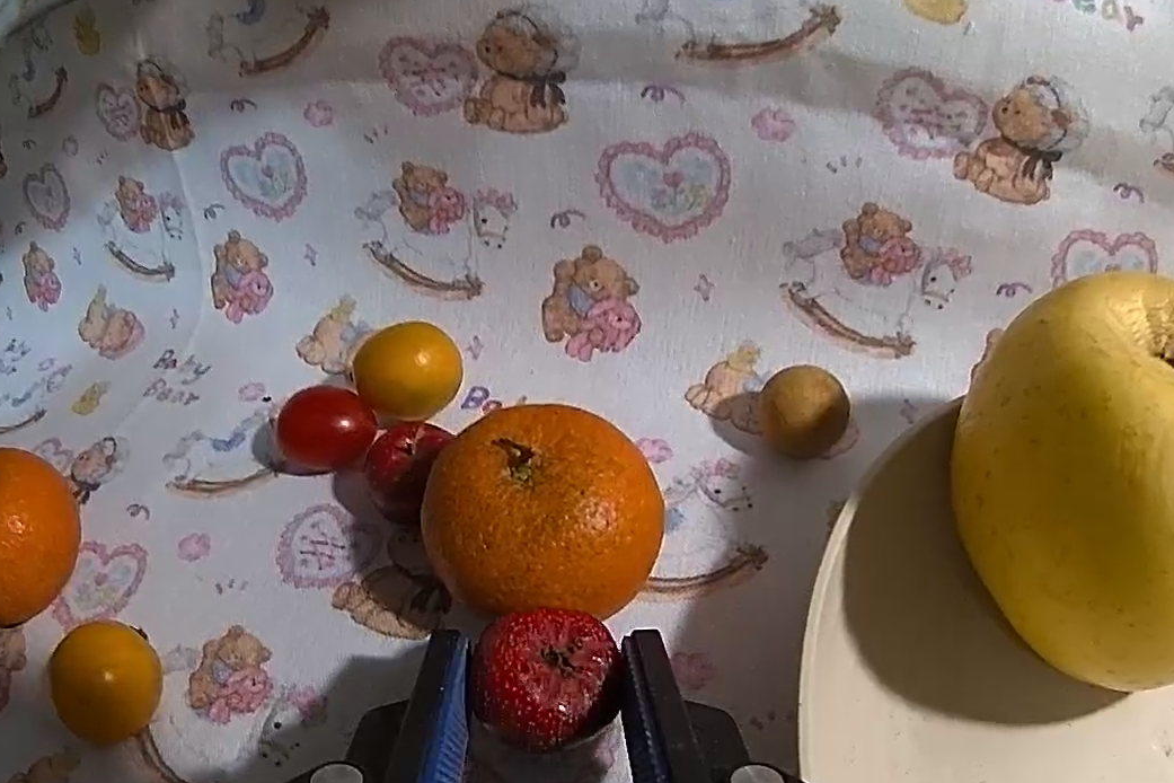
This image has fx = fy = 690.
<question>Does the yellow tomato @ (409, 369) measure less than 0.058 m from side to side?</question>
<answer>Yes</answer>
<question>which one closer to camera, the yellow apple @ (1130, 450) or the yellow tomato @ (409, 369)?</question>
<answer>The yellow apple</answer>
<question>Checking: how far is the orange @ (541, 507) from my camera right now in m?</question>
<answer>0.127 m</answer>
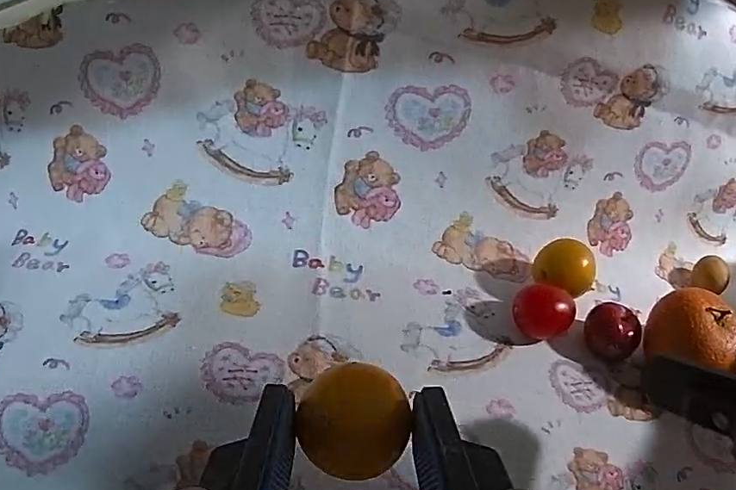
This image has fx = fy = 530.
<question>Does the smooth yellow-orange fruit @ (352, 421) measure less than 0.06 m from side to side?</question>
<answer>Yes</answer>
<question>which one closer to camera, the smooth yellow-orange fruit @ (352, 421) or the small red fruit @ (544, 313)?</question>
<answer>The smooth yellow-orange fruit</answer>
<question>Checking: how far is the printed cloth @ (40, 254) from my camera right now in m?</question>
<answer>0.204 m</answer>
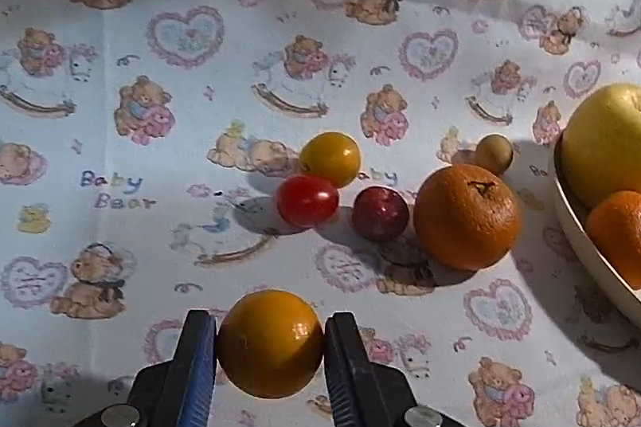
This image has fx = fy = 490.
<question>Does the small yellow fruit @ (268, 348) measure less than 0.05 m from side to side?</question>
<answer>Yes</answer>
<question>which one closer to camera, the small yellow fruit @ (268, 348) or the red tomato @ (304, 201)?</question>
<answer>The small yellow fruit</answer>
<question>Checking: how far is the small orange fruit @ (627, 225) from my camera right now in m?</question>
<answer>0.183 m</answer>
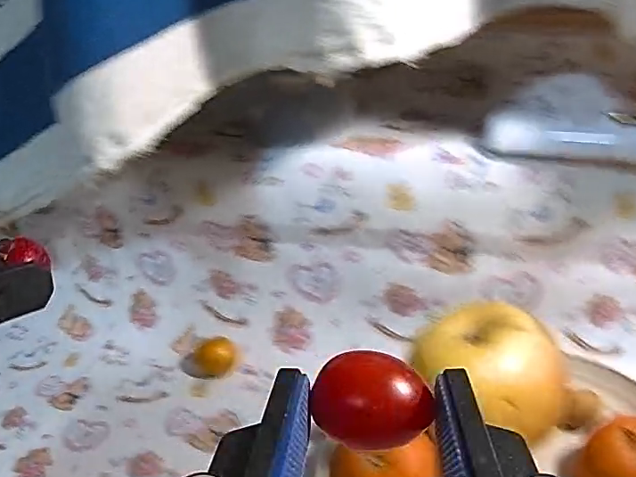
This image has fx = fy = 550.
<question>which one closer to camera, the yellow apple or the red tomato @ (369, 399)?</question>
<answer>The red tomato</answer>
